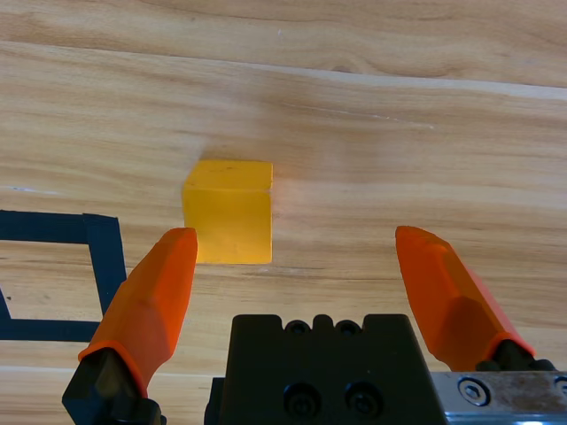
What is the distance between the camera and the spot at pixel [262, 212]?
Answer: 154mm
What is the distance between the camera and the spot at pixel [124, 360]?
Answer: 83mm
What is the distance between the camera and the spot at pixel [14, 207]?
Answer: 195mm
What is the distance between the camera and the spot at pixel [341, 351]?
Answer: 74mm
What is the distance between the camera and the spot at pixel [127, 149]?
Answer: 181mm
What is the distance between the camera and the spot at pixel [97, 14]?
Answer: 152mm
